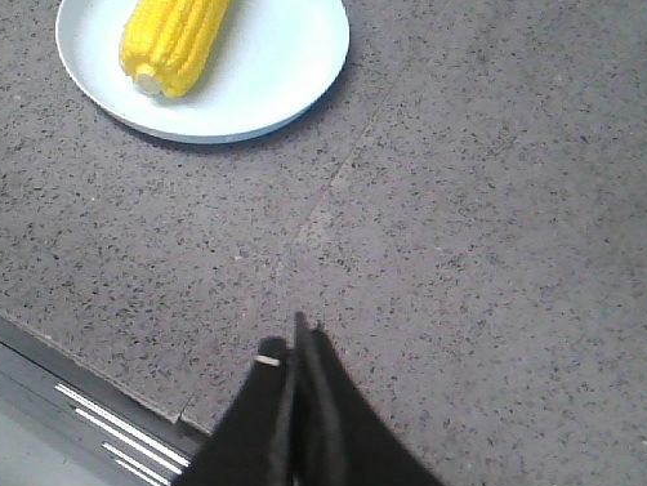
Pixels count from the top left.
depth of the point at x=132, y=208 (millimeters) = 346
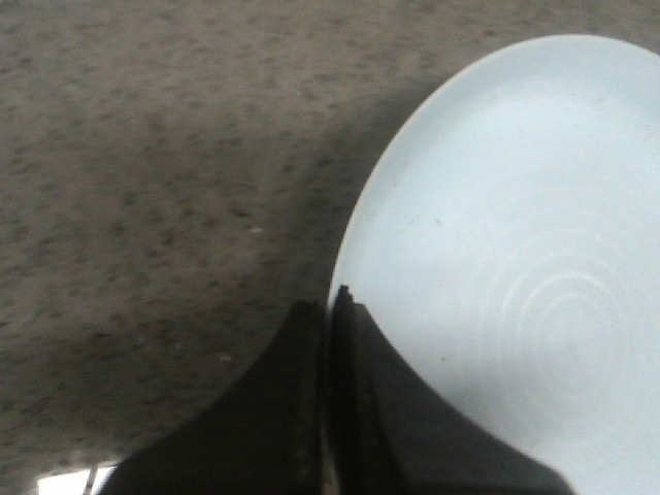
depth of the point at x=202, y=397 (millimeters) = 153
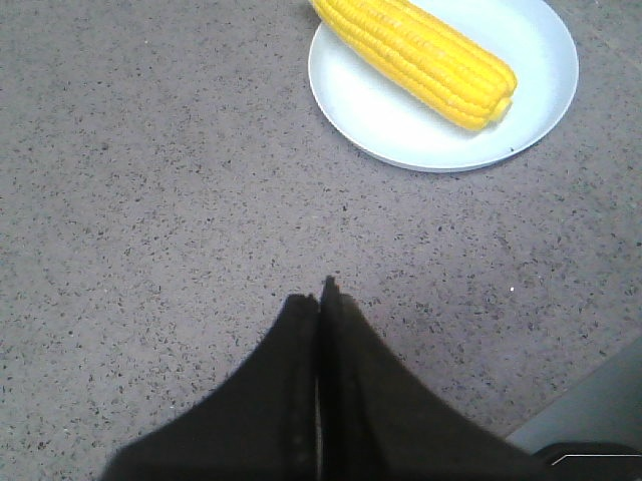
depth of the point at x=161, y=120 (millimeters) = 368
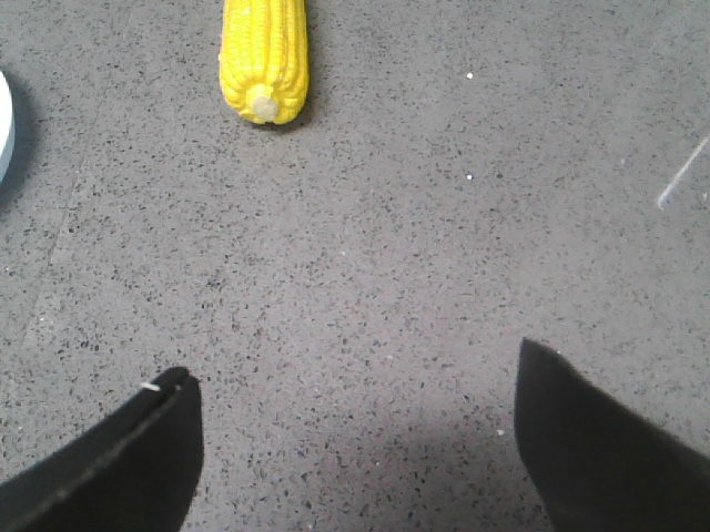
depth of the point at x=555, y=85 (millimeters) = 351
